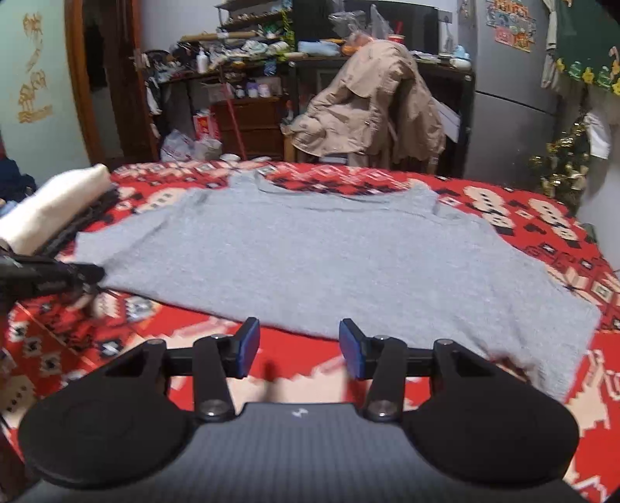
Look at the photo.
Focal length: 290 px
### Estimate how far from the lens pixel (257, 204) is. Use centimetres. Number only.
35.5

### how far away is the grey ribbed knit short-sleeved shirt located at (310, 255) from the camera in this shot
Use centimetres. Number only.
27.7

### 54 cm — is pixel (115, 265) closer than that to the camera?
Yes

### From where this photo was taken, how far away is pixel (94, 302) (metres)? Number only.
0.239

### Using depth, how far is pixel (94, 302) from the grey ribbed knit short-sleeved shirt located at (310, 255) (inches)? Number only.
9.0

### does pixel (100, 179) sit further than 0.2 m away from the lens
Yes

